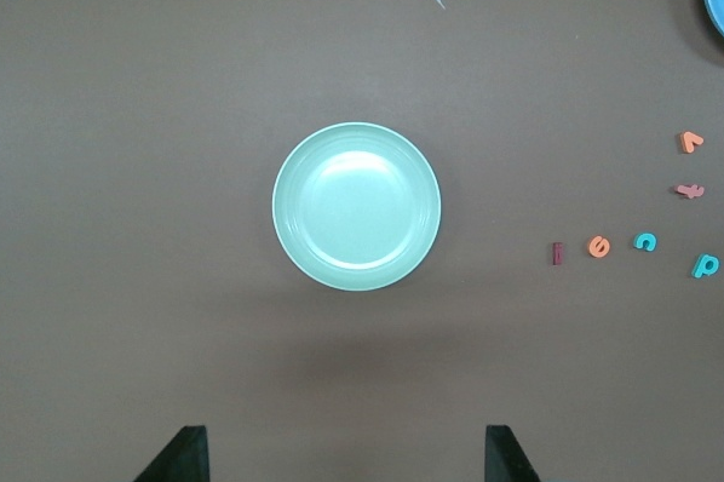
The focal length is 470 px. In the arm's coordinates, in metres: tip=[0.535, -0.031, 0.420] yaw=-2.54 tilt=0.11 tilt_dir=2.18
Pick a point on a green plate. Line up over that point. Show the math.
Green plate: at (356, 224)
Where the gripper would land: (369, 242)
Gap right in the picture ≈ -0.015 m
Gap up in the picture ≈ 0.022 m
Picture right, in the arm's axes = (cos(yaw), sin(yaw)) = (cos(-2.54), sin(-2.54)) = (-0.824, -0.566)
Picture up, in the arm's axes = (-sin(yaw), cos(yaw)) = (0.566, -0.824)
Move = gap right × picture right + gap up × picture up = -0.015 × (-0.824, -0.566) + 0.022 × (0.566, -0.824) = (0.025, -0.010) m
Target = tip + move = (0.535, -0.031) + (0.025, -0.010) = (0.560, -0.041) m
Length of the move = √(0.025² + (-0.010)²) = 0.027 m
Lined up before moving (within 0.02 m)? 0.027 ≥ 0.02, so no
